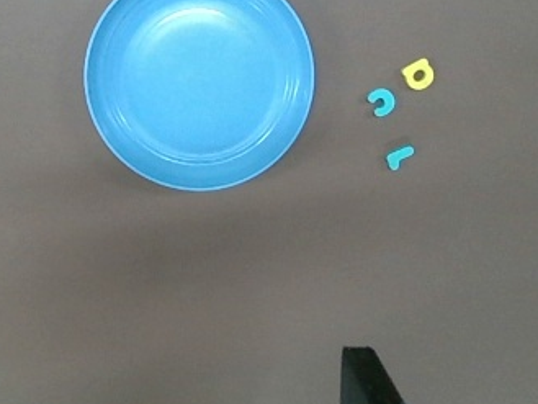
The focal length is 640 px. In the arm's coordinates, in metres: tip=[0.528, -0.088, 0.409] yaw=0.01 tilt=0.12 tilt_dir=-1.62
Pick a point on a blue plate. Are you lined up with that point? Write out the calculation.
Blue plate: pixel (200, 66)
Going straight down, the gripper lands at: (187, 95)
Offset right in the image ≈ 0.011 m
Offset up in the image ≈ 0.026 m
Image right, in the arm's axes = (cos(yaw), sin(yaw)) = (cos(0.01), sin(0.01)) = (1.000, 0.010)
Image up, in the arm's axes = (-sin(yaw), cos(yaw)) = (-0.010, 1.000)
Move = offset right × image right + offset up × image up = 0.011 × (1.000, 0.010) + 0.026 × (-0.010, 1.000) = (0.011, 0.026) m
Target = tip + move = (0.528, -0.088) + (0.011, 0.026) = (0.539, -0.062) m
Length of the move = √(0.011² + 0.026²) = 0.028 m
Lined up (within 0.02 m)? 0.028 ≥ 0.02, so no
